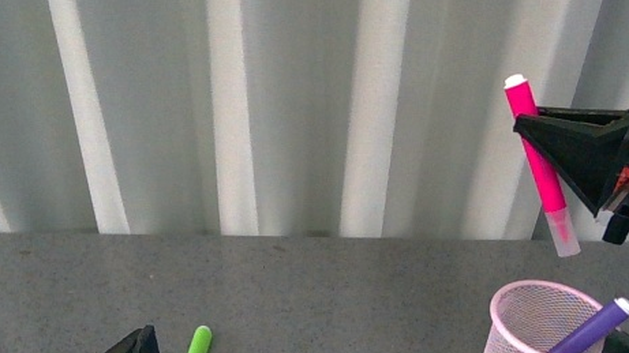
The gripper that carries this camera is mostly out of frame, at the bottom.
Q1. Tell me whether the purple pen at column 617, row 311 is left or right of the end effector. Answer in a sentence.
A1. The answer is right.

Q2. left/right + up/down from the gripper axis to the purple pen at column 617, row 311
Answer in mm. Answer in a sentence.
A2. It's 190 mm right and 158 mm down in the gripper's frame.

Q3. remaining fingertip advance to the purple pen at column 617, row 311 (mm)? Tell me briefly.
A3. 216 mm from the fingertips.

